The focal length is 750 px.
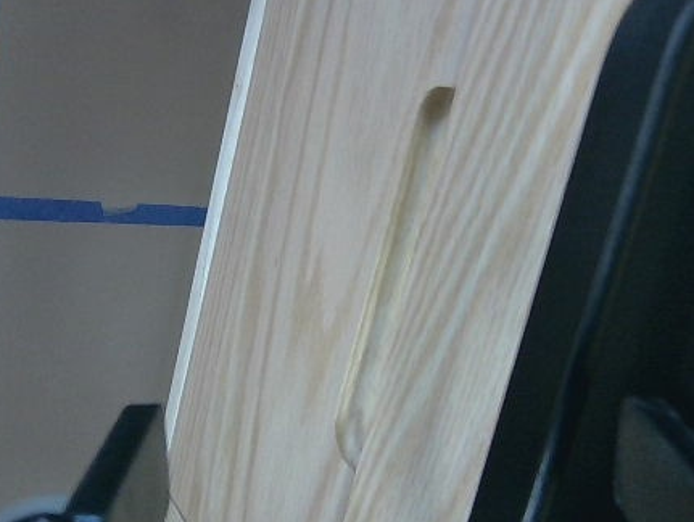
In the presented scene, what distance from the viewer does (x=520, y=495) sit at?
14.1 centimetres

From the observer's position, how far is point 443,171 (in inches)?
8.44

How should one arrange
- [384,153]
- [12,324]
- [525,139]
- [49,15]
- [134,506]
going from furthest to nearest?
1. [12,324]
2. [49,15]
3. [384,153]
4. [525,139]
5. [134,506]

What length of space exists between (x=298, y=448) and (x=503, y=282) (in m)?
0.11

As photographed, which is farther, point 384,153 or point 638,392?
point 384,153

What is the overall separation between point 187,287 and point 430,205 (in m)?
0.18

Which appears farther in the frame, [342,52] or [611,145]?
[342,52]

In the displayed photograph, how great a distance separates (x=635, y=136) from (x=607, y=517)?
0.241 ft

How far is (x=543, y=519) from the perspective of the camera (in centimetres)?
13.9

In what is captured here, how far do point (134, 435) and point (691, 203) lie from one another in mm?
106

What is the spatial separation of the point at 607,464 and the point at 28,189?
26.0 centimetres

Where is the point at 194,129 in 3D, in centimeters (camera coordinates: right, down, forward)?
(-7.0, -6.0, 34.3)

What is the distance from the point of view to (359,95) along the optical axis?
0.839 feet

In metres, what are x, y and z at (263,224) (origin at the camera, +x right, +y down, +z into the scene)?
(-0.034, -0.015, 0.308)

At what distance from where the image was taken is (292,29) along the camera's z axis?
0.30m

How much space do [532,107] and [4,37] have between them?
0.703 feet

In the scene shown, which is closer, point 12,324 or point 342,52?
point 342,52

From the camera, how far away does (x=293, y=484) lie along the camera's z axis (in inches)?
10.69

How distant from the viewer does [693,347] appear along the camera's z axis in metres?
0.14

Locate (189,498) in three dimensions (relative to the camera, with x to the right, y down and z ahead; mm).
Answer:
(-72, 109, 348)

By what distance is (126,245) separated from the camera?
1.129ft

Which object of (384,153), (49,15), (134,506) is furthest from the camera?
(49,15)

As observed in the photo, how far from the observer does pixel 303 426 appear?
0.27 m
